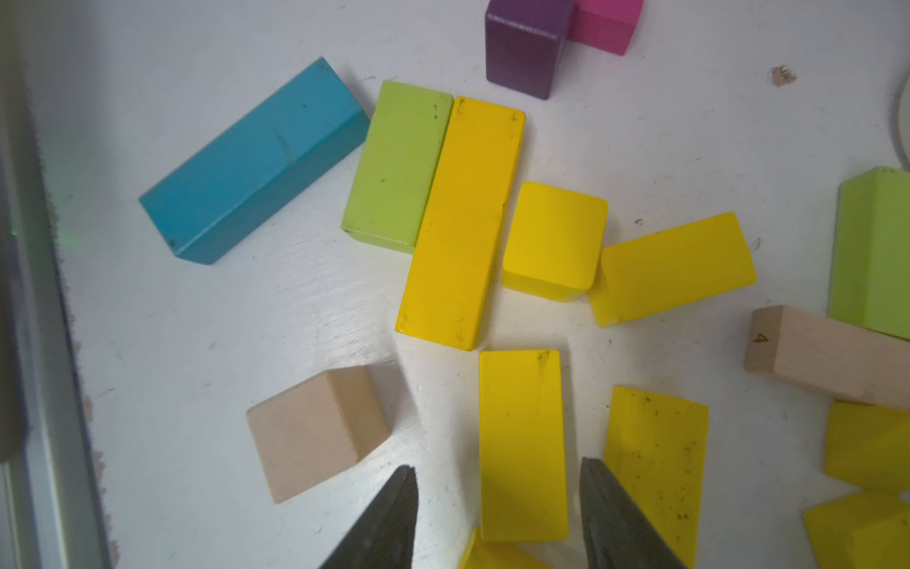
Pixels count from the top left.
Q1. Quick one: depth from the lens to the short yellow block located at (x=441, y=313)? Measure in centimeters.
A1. 11.7 cm

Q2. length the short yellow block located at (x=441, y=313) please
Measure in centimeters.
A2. 9.0 cm

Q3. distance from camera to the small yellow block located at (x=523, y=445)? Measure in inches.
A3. 4.4 in

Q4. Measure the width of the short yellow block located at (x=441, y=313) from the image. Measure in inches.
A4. 1.2 in

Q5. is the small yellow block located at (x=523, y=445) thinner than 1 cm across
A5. nope

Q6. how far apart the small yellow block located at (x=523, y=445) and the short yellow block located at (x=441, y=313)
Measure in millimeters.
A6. 52 mm

